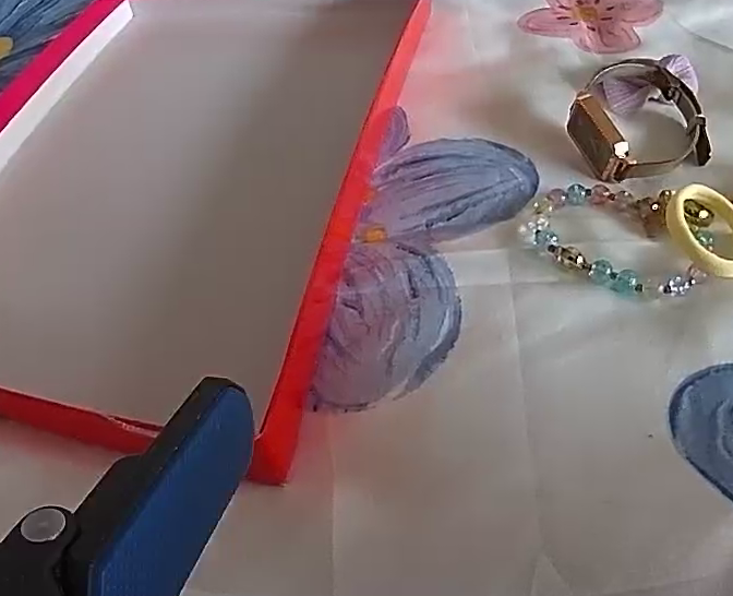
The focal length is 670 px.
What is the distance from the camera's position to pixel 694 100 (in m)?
0.27

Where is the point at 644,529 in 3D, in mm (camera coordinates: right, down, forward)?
(67, 62, 155)

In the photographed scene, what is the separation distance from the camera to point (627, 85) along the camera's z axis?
0.29 meters

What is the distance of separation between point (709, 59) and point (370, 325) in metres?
0.23

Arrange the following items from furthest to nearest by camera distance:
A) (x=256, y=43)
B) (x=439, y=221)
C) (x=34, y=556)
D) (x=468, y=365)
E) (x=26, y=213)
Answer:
(x=256, y=43), (x=26, y=213), (x=439, y=221), (x=468, y=365), (x=34, y=556)

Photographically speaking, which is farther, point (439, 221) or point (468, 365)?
point (439, 221)

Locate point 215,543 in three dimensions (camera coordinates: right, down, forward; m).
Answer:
(-0.043, 0.067, 0.173)

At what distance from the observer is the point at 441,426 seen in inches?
7.58

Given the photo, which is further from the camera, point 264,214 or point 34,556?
point 264,214

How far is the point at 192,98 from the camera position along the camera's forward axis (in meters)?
0.33

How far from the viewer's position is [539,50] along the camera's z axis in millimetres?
326

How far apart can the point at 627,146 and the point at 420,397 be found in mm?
137

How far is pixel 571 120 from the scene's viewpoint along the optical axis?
0.891ft

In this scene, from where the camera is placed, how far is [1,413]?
0.21 metres

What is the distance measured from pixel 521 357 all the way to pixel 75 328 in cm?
16.8

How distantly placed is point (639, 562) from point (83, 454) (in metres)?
0.16

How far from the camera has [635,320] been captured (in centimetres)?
20.7

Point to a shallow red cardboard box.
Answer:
(340, 194)
